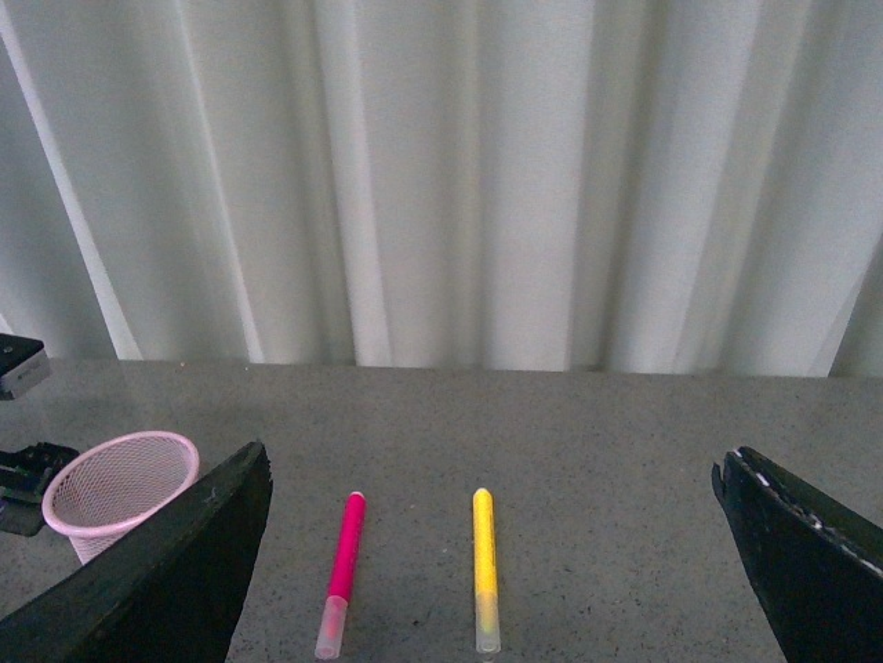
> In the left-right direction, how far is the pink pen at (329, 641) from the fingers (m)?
left 0.080
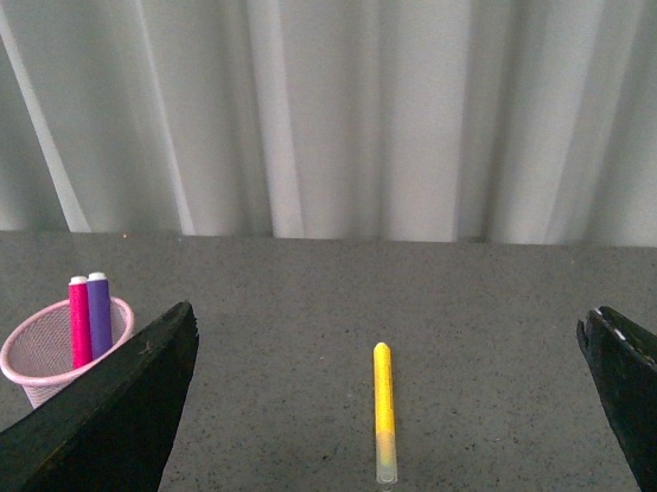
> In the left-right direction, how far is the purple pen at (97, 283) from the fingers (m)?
left 0.204
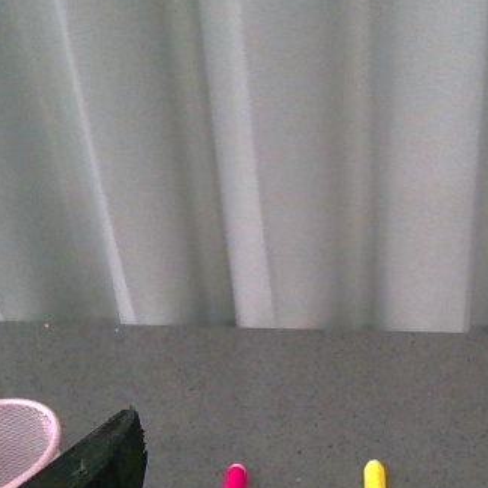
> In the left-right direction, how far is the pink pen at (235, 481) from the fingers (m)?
left 0.080
